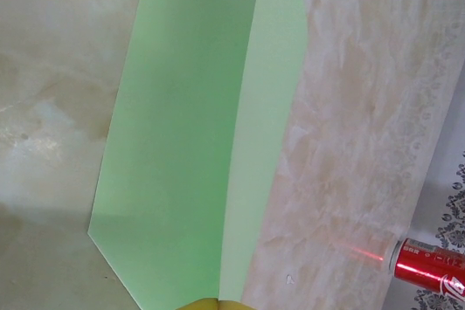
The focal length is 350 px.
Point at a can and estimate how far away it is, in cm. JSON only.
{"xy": [449, 272], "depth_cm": 47.1}
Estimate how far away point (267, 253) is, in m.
0.201
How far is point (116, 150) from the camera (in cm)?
10.4
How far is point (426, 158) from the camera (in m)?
0.534
